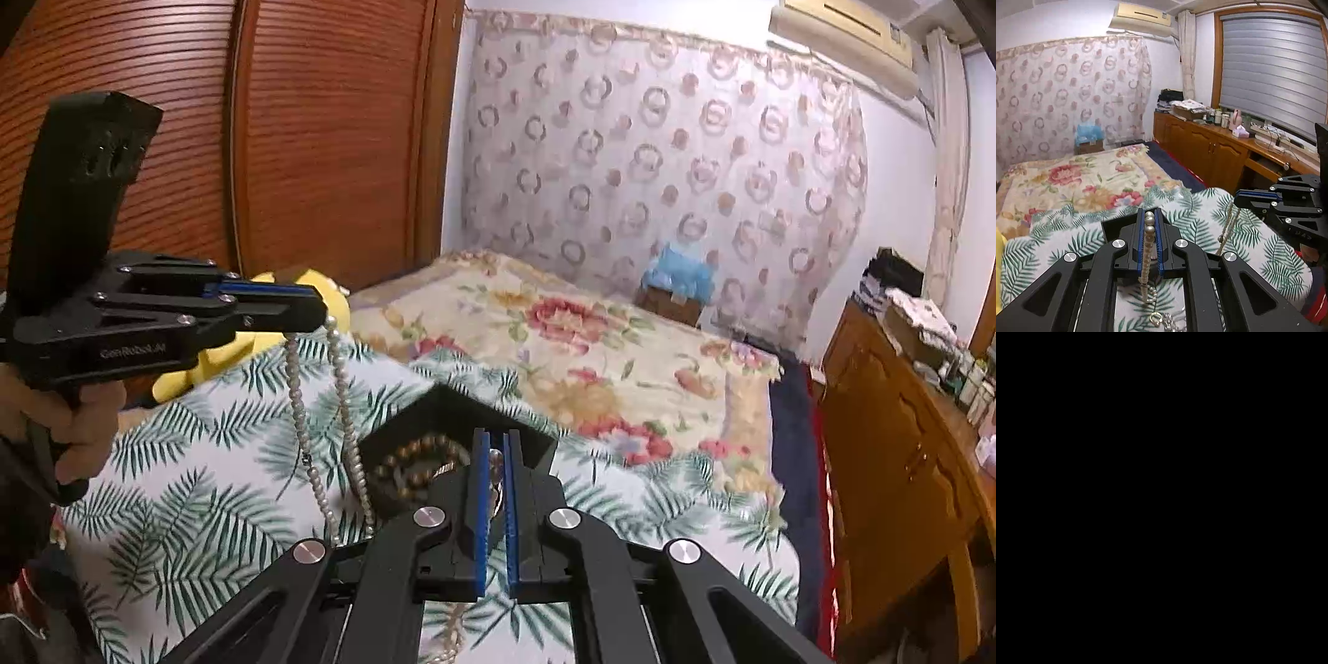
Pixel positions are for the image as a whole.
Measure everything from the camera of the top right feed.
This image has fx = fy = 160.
Operator: Out of the floral bed at pixel (1078, 179) and the wooden cabinet at pixel (1213, 153), which one is the farther away?
Robot: The wooden cabinet
Operator: The spot at (1269, 162) is how far from the leaf-print table at pixel (1053, 247)?
Robot: 151.0 cm
Operator: Compute the depth of the leaf-print table at pixel (1053, 247) in camera coordinates.
Robot: 24.6 cm
Operator: How far does the spot at (1188, 175) lie from the point of view of this shot?
Robot: 114.2 cm
Operator: Say which is more distant from the camera: the spot at (1127, 63) or the spot at (1151, 81).
Robot: The spot at (1151, 81)
